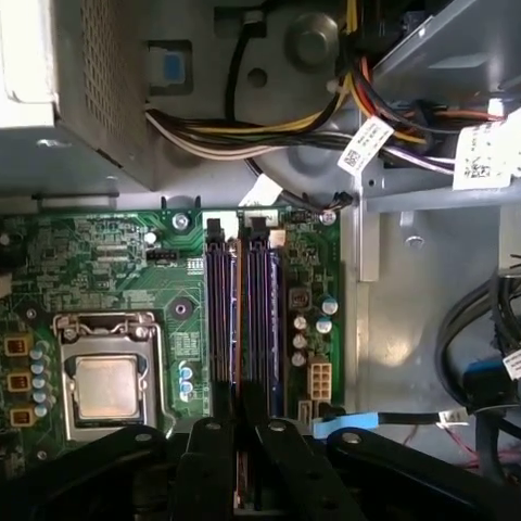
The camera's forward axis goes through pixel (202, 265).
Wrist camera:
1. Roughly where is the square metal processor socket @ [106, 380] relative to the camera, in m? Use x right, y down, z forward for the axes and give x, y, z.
(-0.048, 0.057, 0.213)
